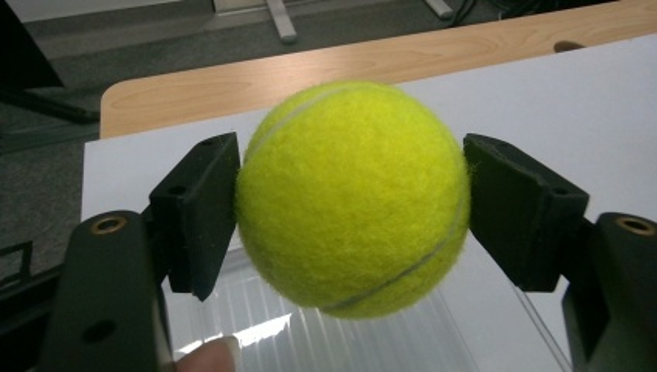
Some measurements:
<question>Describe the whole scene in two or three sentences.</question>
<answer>A black two-jaw gripper holds a fuzzy yellow-green tennis ball above a table with a light wood edge and a white surface. Below the ball is a clear, ridged plastic item, with a fingertip visible near the bottom edge. Grey flooring and some metal legs can be seen in the background.</answer>
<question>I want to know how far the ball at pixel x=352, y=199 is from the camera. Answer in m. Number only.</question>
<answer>0.066</answer>
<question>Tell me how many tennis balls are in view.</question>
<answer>There is one tennis ball.</answer>
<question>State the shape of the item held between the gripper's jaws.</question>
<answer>Round, like a sphere.</answer>
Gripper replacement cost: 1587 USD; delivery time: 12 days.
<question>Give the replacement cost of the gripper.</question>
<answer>The gripper replacement cost is 1587 USD.</answer>
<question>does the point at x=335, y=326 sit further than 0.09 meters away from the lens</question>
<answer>yes</answer>
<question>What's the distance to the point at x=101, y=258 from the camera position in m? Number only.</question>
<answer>0.062</answer>
